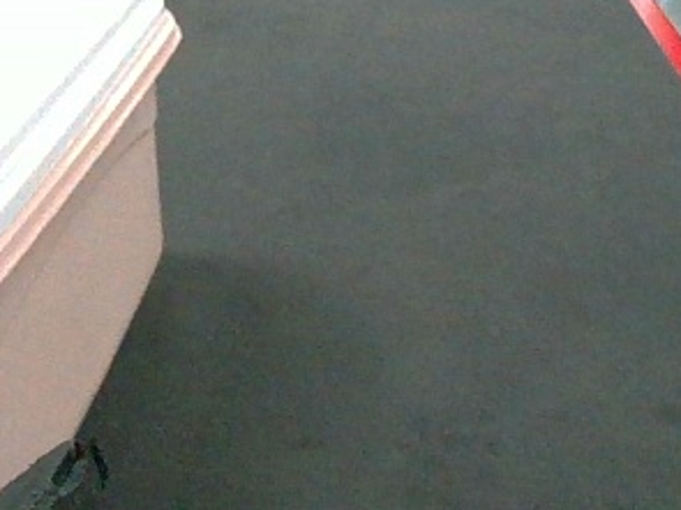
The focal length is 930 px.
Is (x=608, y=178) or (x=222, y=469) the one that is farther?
(x=608, y=178)

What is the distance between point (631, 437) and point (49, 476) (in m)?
0.37

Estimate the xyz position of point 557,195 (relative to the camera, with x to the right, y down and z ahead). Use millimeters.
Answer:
(149, -41, 630)

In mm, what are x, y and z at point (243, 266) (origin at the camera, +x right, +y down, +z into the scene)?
(-57, 7, 553)

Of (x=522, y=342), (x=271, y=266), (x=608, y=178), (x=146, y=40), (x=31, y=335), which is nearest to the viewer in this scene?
(x=31, y=335)

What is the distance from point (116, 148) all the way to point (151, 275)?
0.458 feet

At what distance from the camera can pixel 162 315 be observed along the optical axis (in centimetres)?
50.8

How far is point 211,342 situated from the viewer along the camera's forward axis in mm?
486

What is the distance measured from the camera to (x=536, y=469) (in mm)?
401

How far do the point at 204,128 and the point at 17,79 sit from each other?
0.39 m

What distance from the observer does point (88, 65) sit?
1.252ft

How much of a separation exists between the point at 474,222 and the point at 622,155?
158 mm

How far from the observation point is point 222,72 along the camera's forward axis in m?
0.84

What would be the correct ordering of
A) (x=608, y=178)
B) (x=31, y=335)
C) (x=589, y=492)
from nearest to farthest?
(x=31, y=335), (x=589, y=492), (x=608, y=178)

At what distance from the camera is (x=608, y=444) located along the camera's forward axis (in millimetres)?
413

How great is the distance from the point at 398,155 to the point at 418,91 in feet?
0.44

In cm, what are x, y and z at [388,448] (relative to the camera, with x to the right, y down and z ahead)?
(2.2, 8.7, 41.5)

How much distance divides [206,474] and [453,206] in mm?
283

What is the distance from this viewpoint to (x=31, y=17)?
41.5 cm

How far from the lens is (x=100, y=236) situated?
0.41 metres

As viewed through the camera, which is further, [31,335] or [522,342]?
[522,342]

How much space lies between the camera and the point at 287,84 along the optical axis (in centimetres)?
81.9

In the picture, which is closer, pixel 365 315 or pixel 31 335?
pixel 31 335
